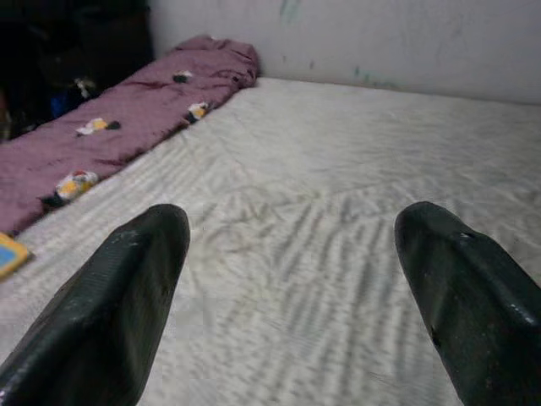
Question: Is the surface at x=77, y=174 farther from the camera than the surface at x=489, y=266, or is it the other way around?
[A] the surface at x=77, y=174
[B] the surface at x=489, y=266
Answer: A

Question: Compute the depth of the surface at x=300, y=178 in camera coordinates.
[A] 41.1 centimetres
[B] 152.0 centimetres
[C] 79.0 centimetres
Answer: C

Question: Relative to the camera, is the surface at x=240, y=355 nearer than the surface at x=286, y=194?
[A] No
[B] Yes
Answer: B

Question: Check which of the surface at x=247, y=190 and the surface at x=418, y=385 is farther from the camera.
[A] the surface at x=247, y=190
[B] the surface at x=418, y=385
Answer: A

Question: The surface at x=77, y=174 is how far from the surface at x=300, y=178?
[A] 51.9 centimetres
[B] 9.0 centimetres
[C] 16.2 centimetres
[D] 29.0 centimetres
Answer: A

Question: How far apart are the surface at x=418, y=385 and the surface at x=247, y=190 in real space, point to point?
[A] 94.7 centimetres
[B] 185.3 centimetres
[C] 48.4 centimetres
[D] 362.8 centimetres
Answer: C

